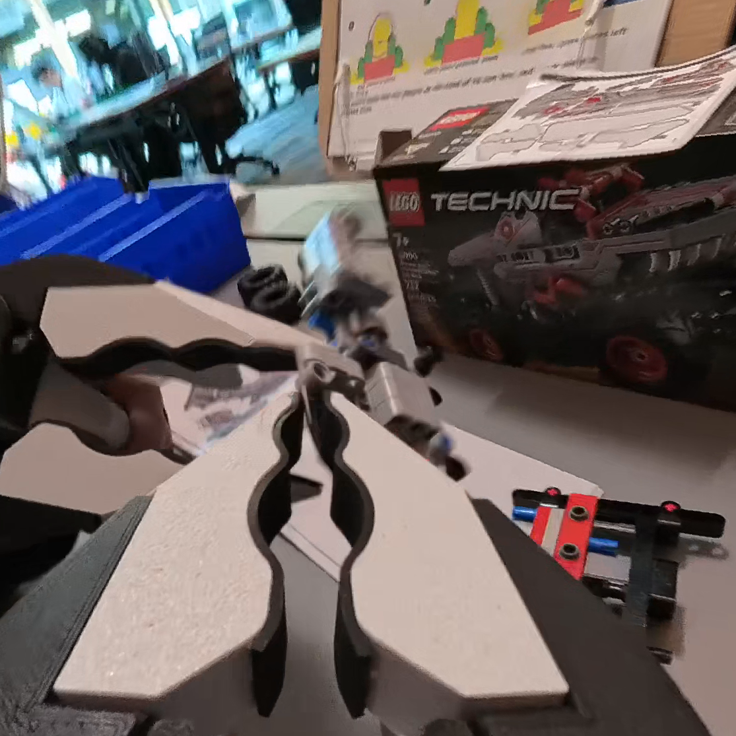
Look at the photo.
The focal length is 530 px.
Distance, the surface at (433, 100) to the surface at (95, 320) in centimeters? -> 38.5
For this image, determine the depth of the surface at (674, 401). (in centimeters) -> 32.4
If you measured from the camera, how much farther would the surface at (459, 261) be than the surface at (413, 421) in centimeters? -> 21.4
